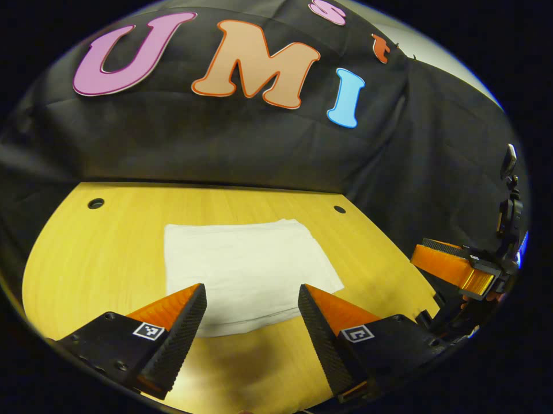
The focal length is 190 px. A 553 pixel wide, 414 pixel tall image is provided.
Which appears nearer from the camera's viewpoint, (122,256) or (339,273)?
(122,256)

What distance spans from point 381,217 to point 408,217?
0.149 meters

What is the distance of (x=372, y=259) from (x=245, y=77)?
0.598 m

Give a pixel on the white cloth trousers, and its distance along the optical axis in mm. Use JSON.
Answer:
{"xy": [245, 271], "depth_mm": 297}

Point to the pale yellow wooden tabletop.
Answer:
(83, 259)

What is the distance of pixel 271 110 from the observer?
0.425 metres

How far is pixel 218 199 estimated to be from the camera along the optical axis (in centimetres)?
46.7

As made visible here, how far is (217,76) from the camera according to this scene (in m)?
0.302

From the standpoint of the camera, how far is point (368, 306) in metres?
0.280

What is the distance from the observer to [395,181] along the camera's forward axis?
732 mm

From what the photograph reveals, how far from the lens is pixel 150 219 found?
0.325 metres

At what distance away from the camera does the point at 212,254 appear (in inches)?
12.09

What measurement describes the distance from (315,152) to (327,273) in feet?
1.379

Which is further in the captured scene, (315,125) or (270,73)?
(315,125)

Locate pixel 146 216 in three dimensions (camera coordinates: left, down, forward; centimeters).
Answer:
(28.0, 2.2, 32.8)

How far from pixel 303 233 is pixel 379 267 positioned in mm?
226

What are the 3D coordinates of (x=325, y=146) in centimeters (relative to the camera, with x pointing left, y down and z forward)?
(-16.8, -22.6, 57.0)

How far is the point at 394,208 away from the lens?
753 mm
